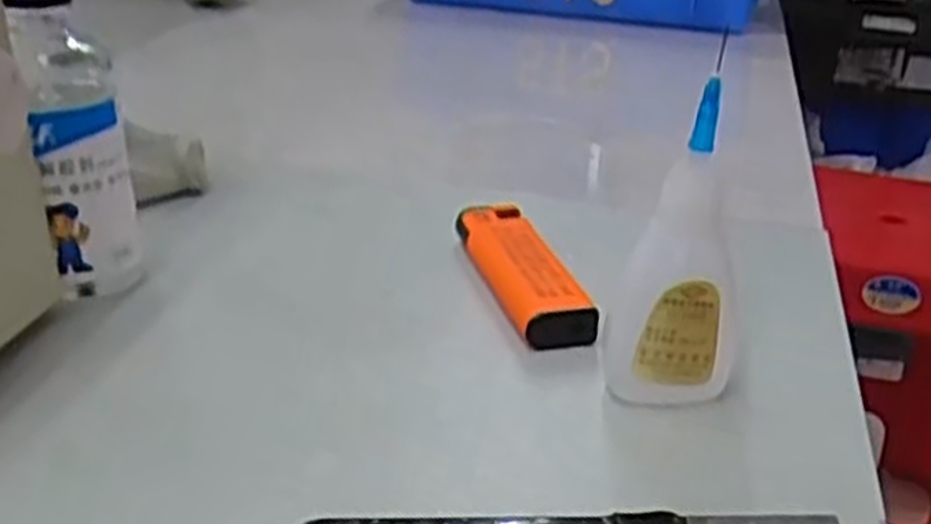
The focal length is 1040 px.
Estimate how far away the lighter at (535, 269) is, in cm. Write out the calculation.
Edges: (477, 205), (578, 348)
Physical span ≈ 5.6 cm
Span in pixels = √((578 − 477)² + (348 − 205)²) = 175 px
Distance = focal length × physical span / span in pixels = 1040 × 5.6 / 175 = 33.3 cm
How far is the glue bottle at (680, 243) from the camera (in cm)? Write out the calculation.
Edges: (723, 38), (721, 393)
Physical span ≈ 9.2 cm
Span in pixels = √((723 − 721)² + (393 − 38)²) = 355 px
Distance = focal length × physical span / span in pixels = 1040 × 9.2 / 355 = 27.0 cm
